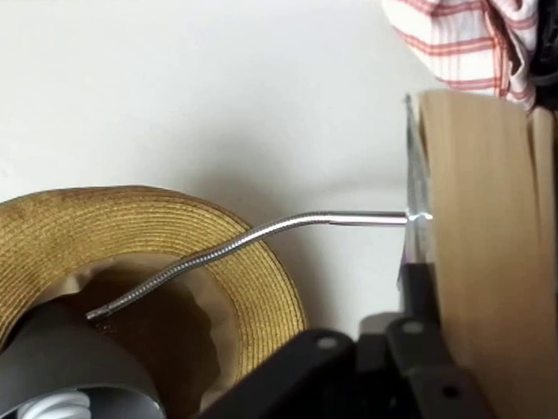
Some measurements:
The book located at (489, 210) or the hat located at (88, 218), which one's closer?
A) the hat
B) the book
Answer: B
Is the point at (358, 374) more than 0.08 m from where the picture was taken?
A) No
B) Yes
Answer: B
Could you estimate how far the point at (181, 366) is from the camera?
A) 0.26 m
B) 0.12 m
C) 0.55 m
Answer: C
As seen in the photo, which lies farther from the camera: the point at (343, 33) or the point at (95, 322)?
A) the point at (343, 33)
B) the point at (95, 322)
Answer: A
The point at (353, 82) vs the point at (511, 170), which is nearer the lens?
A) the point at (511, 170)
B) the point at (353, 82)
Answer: A
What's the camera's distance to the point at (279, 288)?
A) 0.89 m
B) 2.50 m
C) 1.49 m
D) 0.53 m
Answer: D
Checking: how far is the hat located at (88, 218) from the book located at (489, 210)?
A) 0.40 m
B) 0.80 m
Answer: A
